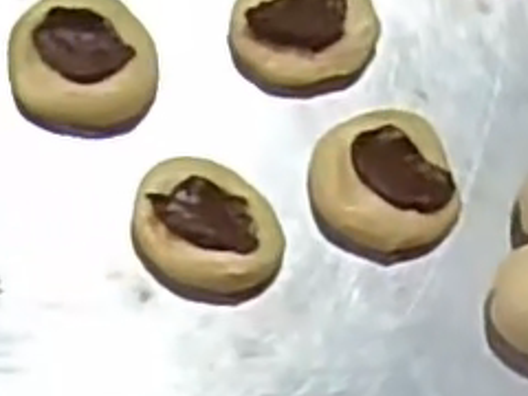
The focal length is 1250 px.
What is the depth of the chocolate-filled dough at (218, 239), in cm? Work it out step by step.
Endpoints: (130, 235), (284, 235)
Physical size ≈ 5.6 cm
Size in pixels = 284 - 130 = 154 px
Distance from the camera = focal length * physical size / size in pixels = 1250 * 5.6 / 154 = 45.5 cm
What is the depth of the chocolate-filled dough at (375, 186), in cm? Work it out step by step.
Endpoints: (383, 109), (383, 263)
Physical size ≈ 5.7 cm
Size in pixels = 263 - 109 = 154 px
Distance from the camera = focal length * physical size / size in pixels = 1250 * 5.7 / 154 = 46.3 cm
